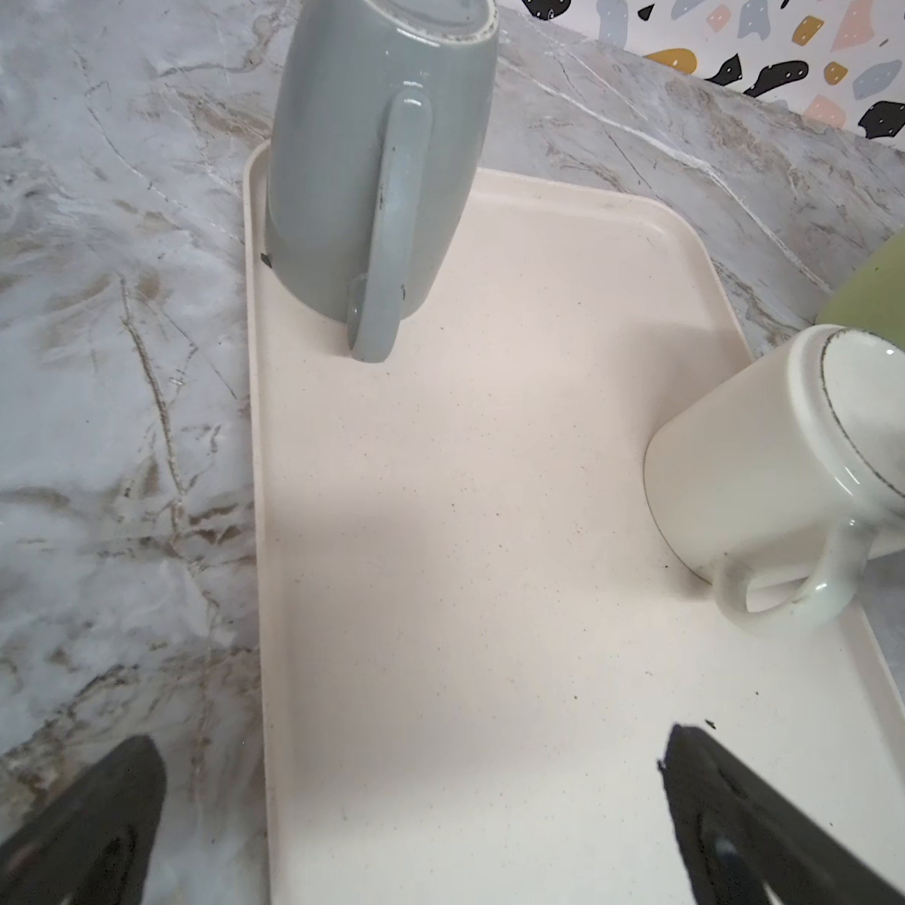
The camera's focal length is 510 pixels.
Input: Shift needed to aim at the white mug at pixel column 811, row 469, excluding any forward motion?
[a] 13.4cm to the left, 1.1cm up [b] 13.4cm to the right, 1.1cm up
Output: [b]
Input: Measured only along the gripper's pointing direction, how far away from the fingertips is the grey mug at pixel column 383, row 105?
[a] 7.2cm [b] 19.4cm [c] 11.8cm
Output: [c]
Input: is the gripper right of the handle at pixel column 373, row 315
[a] No [b] Yes
Output: [b]
Input: How far apart sideways are the gripper tips and the grey mug at pixel column 383, row 105, and in what direction?
Output: 1.0cm to the left.
